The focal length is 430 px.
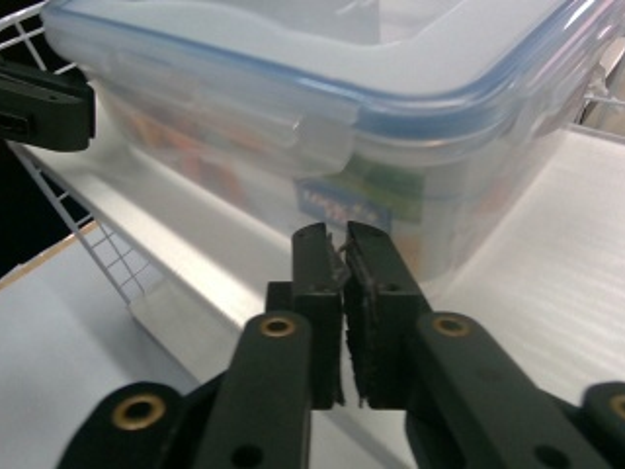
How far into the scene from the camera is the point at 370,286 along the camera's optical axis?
0.081 meters

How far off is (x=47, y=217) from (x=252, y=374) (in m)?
1.333

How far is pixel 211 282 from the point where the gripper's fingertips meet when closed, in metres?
0.062

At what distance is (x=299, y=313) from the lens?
0.261 feet

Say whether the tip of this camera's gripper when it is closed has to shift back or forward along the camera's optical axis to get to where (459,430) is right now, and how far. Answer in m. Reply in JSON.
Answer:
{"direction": "back", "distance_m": 0.059}

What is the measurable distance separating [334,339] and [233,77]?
78 mm

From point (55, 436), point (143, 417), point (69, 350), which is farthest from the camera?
point (69, 350)

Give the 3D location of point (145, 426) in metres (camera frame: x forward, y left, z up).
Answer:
(0.052, 0.021, -0.024)

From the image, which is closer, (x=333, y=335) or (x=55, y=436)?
(x=333, y=335)

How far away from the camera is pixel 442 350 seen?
2.52 inches

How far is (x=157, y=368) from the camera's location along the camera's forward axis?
13.88 inches

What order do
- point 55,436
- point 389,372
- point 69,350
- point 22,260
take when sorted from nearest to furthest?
point 389,372, point 55,436, point 69,350, point 22,260

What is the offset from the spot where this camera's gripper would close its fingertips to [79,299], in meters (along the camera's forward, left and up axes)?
(0.305, 0.240, -0.059)

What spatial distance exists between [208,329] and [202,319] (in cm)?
1.3

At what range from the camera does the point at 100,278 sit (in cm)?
43.5

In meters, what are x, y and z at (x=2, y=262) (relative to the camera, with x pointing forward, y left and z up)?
(1.146, 0.859, -0.079)

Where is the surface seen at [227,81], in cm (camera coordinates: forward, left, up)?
(12.2, 2.5, 4.4)

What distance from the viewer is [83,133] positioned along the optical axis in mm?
181

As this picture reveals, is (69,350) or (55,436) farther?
(69,350)

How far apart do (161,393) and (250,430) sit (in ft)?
0.049

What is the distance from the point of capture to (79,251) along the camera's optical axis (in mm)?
468

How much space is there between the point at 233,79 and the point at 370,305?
7.6 cm

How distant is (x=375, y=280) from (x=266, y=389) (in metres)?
0.032

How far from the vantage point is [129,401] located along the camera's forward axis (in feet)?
0.182

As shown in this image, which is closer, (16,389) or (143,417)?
(143,417)

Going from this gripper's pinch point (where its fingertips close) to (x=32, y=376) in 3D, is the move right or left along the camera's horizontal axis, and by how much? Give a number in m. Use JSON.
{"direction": "left", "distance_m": 0.252}

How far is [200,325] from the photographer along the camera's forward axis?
36.0 cm
